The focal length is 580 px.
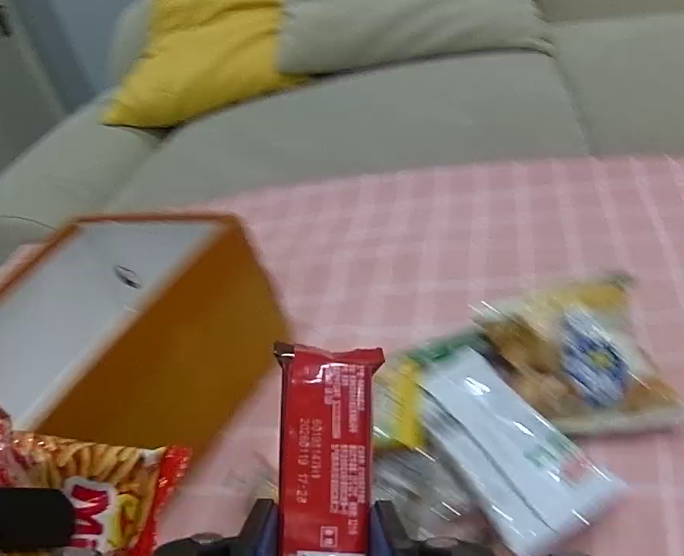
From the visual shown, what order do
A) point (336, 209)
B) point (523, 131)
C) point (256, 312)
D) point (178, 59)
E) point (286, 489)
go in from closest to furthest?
point (286, 489) → point (256, 312) → point (336, 209) → point (523, 131) → point (178, 59)

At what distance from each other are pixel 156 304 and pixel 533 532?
0.244 metres

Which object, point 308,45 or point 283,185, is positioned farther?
point 308,45

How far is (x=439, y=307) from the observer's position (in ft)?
1.418

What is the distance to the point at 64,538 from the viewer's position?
0.491 ft

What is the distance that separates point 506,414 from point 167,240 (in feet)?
0.959

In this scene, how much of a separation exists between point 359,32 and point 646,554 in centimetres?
87.7

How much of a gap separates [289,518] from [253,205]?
566 millimetres

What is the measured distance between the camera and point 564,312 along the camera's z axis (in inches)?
12.69

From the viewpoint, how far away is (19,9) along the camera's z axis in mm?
2463

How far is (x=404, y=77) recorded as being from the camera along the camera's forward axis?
2.871 ft

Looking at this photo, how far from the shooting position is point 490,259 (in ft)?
1.517

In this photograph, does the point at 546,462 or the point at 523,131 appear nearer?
the point at 546,462

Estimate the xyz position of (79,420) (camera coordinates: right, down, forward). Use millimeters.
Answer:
(-145, 74, 293)

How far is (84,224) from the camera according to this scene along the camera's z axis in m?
0.502

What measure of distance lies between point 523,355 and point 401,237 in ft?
0.703

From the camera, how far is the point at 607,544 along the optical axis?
0.810ft

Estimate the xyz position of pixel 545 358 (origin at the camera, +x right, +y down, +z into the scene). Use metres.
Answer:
(0.115, 0.043, 0.315)

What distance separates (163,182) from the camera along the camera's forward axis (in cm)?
86.8

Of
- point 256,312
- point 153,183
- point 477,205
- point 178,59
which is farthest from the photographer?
point 178,59

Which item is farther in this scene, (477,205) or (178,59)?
(178,59)

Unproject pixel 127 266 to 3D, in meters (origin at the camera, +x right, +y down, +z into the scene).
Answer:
(-0.195, -0.015, 0.513)

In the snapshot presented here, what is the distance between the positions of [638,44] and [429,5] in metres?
0.344
